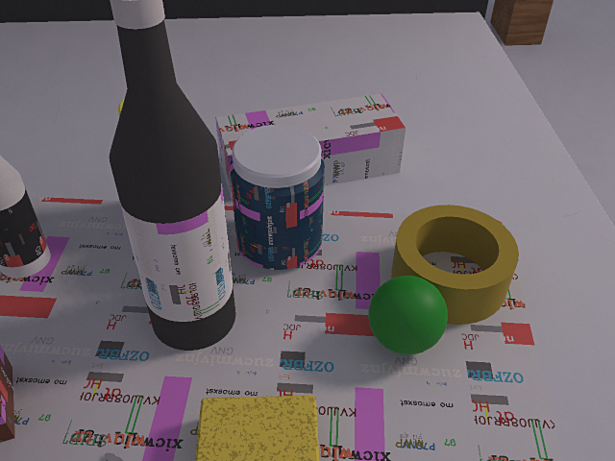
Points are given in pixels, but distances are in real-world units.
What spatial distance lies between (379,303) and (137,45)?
27.4 cm

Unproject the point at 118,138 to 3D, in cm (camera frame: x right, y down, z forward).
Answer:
(-12.7, -6.2, 42.0)

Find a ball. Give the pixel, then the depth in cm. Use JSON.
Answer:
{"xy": [407, 315], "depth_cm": 50.0}

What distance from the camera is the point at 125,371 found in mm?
529

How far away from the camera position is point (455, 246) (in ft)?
2.062

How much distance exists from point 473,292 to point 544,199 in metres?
0.220

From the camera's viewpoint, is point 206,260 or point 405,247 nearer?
point 206,260

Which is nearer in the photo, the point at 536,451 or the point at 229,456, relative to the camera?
the point at 229,456

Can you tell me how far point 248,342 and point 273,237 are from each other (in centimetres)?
9.8

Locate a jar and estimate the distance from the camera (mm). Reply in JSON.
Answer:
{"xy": [278, 196], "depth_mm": 544}

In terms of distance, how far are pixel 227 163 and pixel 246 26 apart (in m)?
0.433

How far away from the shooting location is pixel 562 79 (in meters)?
2.187

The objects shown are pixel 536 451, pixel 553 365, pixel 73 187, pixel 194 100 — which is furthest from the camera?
pixel 194 100

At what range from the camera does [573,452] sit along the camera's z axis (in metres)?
0.479

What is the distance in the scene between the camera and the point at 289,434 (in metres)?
0.456

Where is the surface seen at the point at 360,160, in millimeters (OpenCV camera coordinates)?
(60, -78, 702)

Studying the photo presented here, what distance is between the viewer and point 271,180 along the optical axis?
537 mm

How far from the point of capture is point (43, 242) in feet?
2.000

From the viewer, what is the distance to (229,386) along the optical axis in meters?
0.519
